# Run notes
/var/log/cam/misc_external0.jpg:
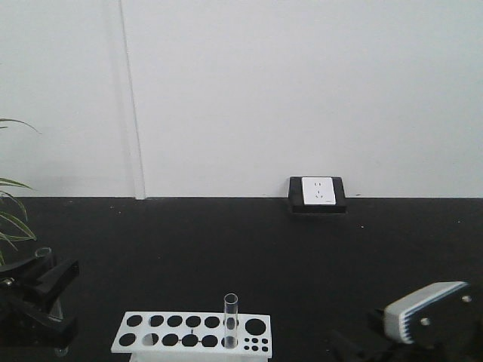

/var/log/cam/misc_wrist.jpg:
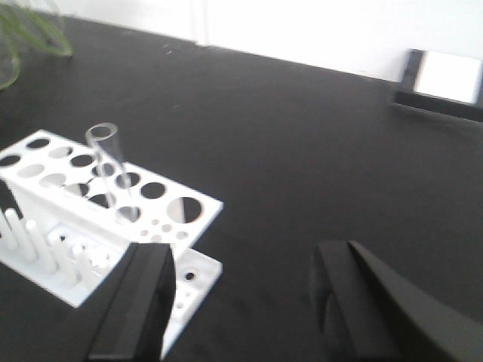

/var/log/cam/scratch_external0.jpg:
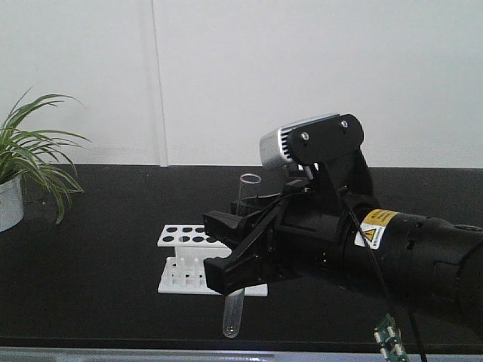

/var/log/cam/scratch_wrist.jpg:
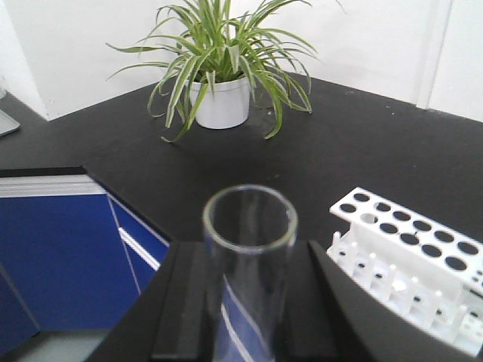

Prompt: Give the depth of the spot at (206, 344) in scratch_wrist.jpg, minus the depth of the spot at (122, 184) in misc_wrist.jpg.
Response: -0.191 m

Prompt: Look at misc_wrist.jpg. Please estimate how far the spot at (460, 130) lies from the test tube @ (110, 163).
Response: ~0.569 m

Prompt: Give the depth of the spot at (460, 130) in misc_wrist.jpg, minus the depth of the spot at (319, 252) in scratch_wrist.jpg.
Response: 0.502 m

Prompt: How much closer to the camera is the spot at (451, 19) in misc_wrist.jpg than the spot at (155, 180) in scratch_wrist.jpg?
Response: 0.143 m

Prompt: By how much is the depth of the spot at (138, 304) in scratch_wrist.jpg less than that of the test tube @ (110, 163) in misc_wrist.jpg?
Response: 0.169 m

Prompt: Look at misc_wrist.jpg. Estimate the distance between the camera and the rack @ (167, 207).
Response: ~0.322 m

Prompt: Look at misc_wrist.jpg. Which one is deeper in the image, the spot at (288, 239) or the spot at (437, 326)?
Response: the spot at (288, 239)

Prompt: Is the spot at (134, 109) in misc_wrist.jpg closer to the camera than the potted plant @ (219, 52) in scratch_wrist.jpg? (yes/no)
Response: yes

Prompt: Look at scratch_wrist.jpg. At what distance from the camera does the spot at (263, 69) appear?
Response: ~0.838 m

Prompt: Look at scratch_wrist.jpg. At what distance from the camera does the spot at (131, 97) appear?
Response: ~1.130 m

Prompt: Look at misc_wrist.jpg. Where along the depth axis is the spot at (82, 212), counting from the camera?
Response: ~0.316 m

